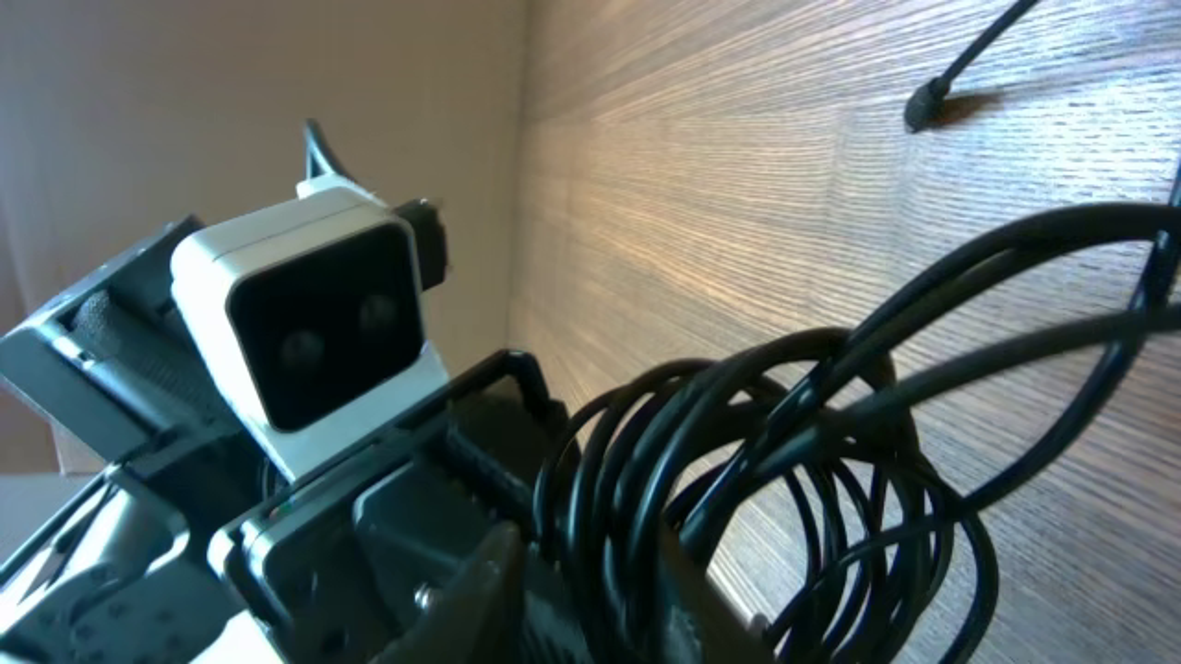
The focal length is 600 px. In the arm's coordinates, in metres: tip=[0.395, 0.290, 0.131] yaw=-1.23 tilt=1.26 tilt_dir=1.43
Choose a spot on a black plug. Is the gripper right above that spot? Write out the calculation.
Black plug: pixel (925, 104)
Spot straight below the gripper: (1140, 486)
Error right in the image ~ -0.054 m
Error up in the image ~ 0.112 m
Image right, in the arm's axes = (cos(yaw), sin(yaw)) = (cos(-1.23), sin(-1.23)) = (0.334, -0.942)
Image up, in the arm's axes = (-sin(yaw), cos(yaw)) = (0.942, 0.334)
Move = error right * image right + error up * image up = -0.054 * (0.334, -0.942) + 0.112 * (0.942, 0.334) = (0.087, 0.088) m
Target = tip + move = (0.395, 0.290) + (0.087, 0.088) = (0.482, 0.378) m
Length of the move = sqrt(0.087**2 + 0.088**2) = 0.124 m
Lined up (within 0.02 m)? 0.124 >= 0.02, so no
